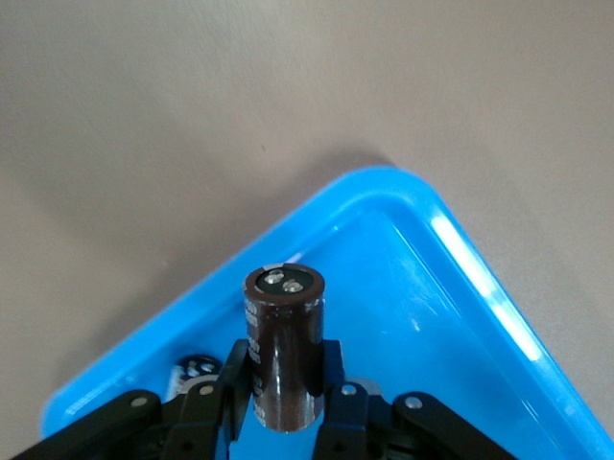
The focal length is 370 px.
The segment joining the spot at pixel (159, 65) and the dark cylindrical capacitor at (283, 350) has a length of 16.2 cm.
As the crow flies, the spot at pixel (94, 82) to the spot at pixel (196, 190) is 7.9 cm.
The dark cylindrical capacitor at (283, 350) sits 13.2 cm from the camera.
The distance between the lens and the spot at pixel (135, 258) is 21.8 cm.
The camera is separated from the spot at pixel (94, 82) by 20.0 cm.
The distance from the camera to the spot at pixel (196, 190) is 20.8 cm.
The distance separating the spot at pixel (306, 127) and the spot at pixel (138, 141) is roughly 9.3 cm.
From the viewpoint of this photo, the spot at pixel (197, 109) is 20.0 cm away.
